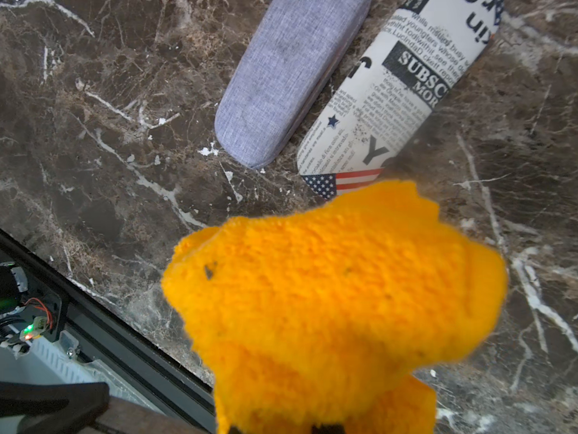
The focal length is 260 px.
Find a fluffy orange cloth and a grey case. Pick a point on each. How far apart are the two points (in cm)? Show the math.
Fluffy orange cloth: at (334, 297), depth ≈ 6.3 cm
Grey case: at (305, 33), depth ≈ 18.7 cm
Difference in the image plane ≈ 14.7 cm
Depth difference = 18.7 − 6.3 = 12.4 cm
Distance = √(difference in the image plane² + depth difference²) = √(14.7² + 12.4²) = 19.2 cm
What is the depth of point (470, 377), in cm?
19.8
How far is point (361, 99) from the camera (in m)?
0.17
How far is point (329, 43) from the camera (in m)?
0.19
